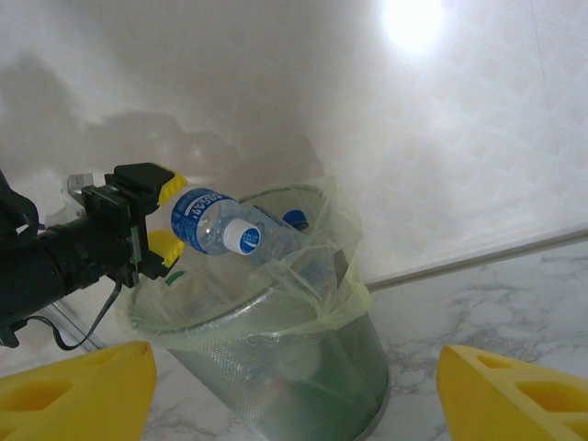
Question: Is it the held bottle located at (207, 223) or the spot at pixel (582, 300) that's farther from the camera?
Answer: the spot at pixel (582, 300)

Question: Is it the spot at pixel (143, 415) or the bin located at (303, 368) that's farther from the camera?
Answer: the bin located at (303, 368)

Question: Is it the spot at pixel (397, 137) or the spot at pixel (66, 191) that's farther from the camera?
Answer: the spot at pixel (397, 137)

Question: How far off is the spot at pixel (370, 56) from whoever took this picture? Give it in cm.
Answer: ~48.0cm

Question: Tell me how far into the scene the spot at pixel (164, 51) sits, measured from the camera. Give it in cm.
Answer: ~50.3cm

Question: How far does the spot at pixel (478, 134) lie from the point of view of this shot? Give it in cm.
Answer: ~51.9cm

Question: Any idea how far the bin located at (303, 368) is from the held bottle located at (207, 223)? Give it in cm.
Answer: ~17.8cm

